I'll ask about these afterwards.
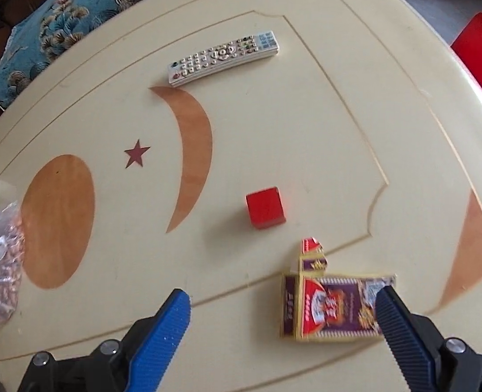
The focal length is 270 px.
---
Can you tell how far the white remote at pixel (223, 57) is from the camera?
~31 centimeters.
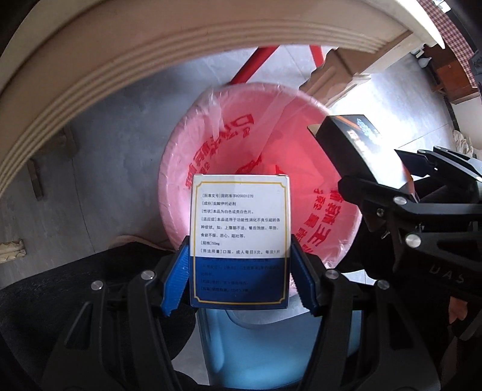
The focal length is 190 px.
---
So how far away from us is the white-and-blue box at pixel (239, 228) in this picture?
~11 centimeters.
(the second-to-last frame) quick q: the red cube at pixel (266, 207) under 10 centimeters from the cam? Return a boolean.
False
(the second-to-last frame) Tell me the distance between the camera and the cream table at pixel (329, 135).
~27 centimeters.
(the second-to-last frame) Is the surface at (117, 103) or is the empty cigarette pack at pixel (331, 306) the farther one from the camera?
The surface at (117, 103).
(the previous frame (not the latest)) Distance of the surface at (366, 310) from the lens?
~20 centimeters.
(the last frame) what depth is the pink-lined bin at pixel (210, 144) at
~27 centimeters.
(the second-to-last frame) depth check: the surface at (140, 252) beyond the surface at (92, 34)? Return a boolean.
False
